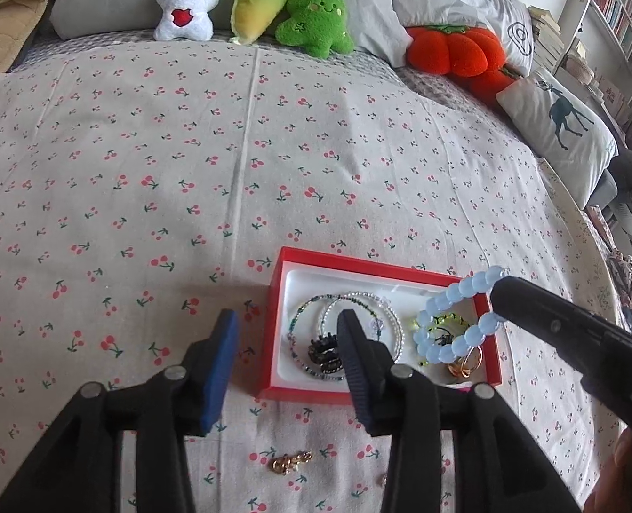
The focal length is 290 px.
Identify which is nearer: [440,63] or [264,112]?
[264,112]

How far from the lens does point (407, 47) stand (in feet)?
1.945

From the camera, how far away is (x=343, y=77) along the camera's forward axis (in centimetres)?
36.6

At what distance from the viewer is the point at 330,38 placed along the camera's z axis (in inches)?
17.23

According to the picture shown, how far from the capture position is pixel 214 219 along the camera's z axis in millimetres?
227

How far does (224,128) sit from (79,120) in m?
0.188

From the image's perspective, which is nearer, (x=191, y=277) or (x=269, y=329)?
(x=269, y=329)

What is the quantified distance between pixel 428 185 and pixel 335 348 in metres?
0.278

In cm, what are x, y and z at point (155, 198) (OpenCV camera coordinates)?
(-13.8, -5.0, 21.8)

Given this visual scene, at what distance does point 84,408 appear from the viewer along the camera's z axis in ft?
0.166

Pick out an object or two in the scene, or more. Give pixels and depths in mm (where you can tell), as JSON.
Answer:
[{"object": "orange pumpkin cushion", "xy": [459, 51], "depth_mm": 540}, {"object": "pale blue bead bracelet", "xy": [454, 321]}, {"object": "deer-print pillow", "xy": [567, 133]}, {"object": "gold trinket", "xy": [292, 461], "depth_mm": 159}, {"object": "red jewelry box", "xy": [276, 317], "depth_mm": 158}]

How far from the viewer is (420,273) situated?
0.683 ft

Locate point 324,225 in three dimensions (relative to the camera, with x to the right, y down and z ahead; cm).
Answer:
(0.8, -2.8, 26.0)

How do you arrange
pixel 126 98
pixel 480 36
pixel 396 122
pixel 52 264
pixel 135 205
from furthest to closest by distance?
pixel 480 36, pixel 396 122, pixel 126 98, pixel 135 205, pixel 52 264

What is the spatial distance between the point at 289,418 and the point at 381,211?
20.6cm

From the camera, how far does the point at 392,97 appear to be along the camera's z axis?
1.278ft

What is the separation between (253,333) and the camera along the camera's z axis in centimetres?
20.0

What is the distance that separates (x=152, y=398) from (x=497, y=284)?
13.9 centimetres
